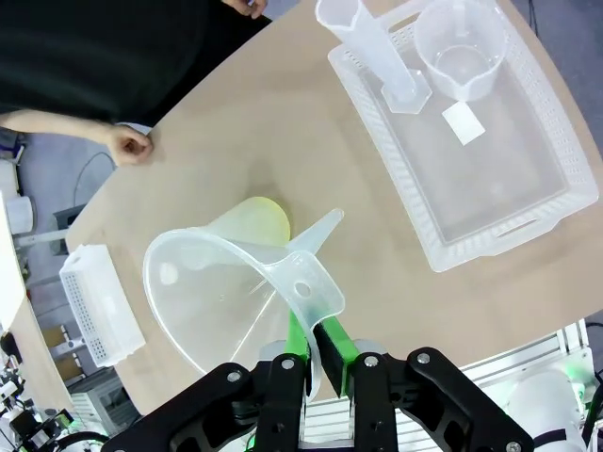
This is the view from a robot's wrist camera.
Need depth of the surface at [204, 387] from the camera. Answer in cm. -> 9.0 cm
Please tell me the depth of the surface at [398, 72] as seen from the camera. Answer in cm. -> 32.2 cm
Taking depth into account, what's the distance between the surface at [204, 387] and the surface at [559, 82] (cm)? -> 48.0 cm
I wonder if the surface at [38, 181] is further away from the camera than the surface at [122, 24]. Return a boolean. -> True
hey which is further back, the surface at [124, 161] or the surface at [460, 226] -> The surface at [124, 161]
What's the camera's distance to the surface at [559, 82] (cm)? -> 31.4 cm
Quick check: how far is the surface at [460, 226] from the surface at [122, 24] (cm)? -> 60.0 cm
